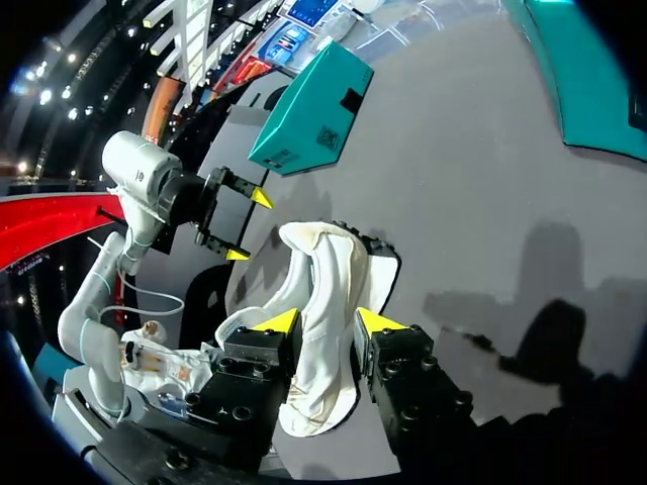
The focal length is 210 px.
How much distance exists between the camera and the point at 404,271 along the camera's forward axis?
0.218 metres

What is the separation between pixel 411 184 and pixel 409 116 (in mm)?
130

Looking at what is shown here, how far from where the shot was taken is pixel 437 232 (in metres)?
0.198

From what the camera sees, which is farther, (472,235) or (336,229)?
(336,229)

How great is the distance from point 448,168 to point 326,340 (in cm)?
22.3

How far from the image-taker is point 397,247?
237 millimetres

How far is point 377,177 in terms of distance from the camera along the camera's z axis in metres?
0.306

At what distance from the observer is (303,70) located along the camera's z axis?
1.650 ft

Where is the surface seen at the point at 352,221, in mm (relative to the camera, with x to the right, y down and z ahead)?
(40, -18, 322)

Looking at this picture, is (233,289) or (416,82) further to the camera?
(233,289)

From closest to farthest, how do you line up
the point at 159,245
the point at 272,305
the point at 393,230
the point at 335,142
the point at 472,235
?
the point at 472,235 → the point at 272,305 → the point at 393,230 → the point at 335,142 → the point at 159,245

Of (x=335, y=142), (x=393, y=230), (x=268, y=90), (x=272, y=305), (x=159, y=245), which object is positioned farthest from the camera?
(x=268, y=90)

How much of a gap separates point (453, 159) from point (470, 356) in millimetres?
202

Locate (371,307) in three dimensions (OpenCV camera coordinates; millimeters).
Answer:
(51, 82, 224)

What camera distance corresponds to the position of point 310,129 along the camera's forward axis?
383 millimetres

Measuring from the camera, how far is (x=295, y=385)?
0.599 ft

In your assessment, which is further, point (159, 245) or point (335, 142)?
point (159, 245)

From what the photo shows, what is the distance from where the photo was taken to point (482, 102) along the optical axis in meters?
0.173

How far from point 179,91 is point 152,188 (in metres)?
7.084

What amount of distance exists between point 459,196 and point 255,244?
0.688 meters

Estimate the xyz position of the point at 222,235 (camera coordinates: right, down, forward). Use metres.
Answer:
(-1.277, 0.030, 2.448)

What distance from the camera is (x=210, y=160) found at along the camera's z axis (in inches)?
86.32
